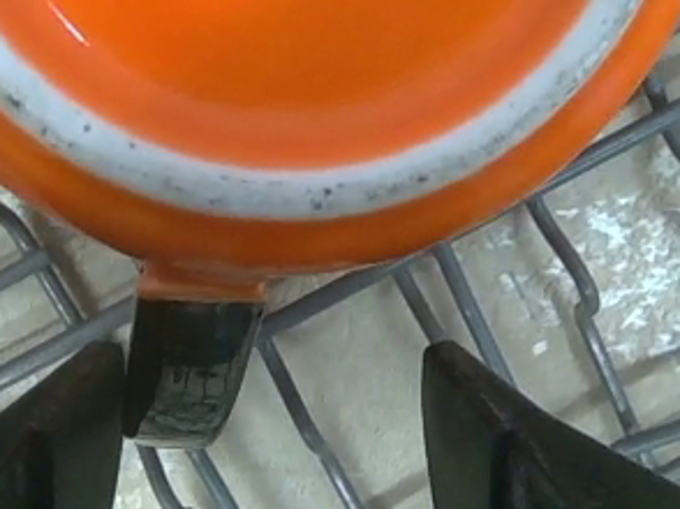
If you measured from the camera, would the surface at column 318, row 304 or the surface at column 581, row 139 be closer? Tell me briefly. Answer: Pretty sure it's the surface at column 581, row 139.
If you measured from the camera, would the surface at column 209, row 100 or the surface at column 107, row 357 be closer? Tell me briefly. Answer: Pretty sure it's the surface at column 209, row 100.
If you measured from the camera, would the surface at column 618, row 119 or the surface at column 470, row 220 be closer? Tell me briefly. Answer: Pretty sure it's the surface at column 470, row 220.
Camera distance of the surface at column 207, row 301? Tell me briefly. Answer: Estimated at 9.9 cm.
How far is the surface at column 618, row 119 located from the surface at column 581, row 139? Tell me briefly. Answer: roughly 9.8 cm
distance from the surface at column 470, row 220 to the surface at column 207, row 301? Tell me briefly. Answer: Around 3.1 cm.
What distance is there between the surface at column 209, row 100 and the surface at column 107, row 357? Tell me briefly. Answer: Best guess: 7.0 cm.
